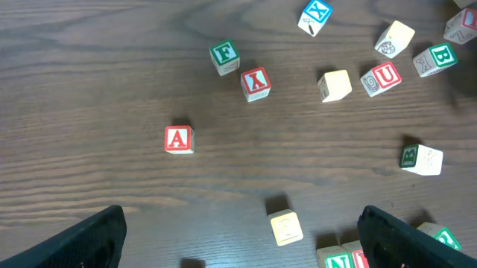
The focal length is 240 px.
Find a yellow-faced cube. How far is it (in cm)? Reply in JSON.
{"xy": [284, 219], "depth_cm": 27.2}
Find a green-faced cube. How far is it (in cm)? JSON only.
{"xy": [224, 53], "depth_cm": 30.8}
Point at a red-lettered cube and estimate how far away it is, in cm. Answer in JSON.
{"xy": [179, 141], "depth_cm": 28.7}
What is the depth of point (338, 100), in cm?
33.0
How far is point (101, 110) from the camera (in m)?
0.324
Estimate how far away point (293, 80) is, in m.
0.334
